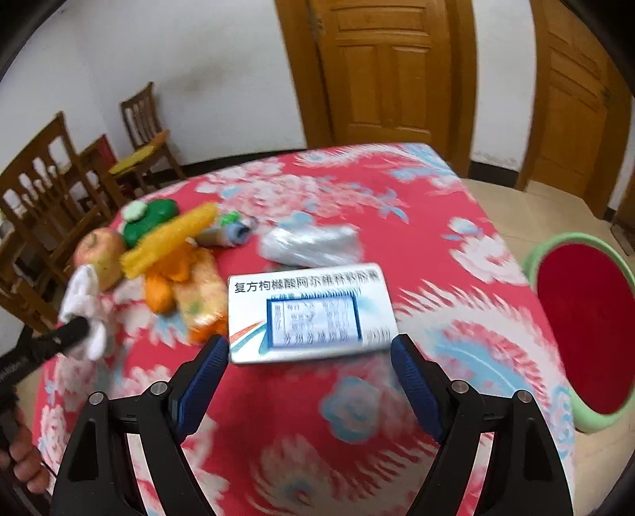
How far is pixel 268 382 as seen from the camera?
136 millimetres

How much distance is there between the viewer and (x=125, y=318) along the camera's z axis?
190mm

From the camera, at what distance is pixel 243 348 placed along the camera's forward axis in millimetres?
117

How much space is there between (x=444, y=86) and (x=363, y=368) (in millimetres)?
1563

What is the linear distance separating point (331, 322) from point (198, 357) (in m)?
0.068

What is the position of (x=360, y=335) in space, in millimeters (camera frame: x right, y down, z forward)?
(25, 33, 123)

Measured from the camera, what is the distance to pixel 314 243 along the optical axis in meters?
0.165

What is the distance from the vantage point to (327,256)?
16.7 cm

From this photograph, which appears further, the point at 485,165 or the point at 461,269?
the point at 485,165

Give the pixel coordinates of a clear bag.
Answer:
(312, 246)

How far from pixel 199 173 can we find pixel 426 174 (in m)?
1.938

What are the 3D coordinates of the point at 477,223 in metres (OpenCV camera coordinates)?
(0.155, -0.045, 0.188)

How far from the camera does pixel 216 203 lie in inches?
11.24

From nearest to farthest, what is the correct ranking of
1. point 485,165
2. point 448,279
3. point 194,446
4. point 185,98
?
point 194,446 < point 448,279 < point 485,165 < point 185,98

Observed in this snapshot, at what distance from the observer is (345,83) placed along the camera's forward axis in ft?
3.871

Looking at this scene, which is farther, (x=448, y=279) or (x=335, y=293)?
(x=448, y=279)

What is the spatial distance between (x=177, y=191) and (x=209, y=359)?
14.01 inches

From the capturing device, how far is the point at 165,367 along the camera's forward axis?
0.151 m

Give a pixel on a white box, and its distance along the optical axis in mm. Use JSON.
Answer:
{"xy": [310, 314], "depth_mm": 128}
